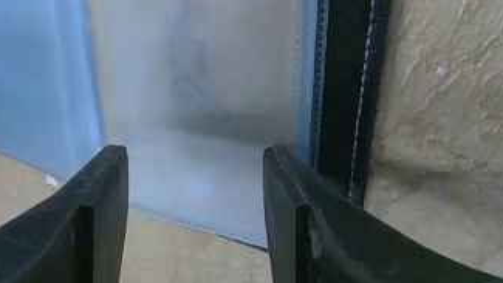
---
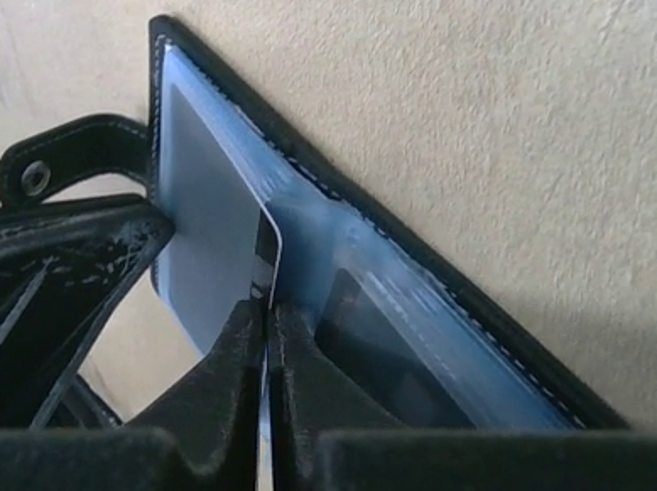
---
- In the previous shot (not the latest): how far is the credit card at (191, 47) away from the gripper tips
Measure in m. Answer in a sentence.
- The gap is 0.027 m.
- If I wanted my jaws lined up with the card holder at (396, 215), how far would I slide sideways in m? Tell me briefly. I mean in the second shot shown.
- Looks like 0.024 m right.
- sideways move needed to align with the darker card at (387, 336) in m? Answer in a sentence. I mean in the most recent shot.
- I'd say 0.021 m right.
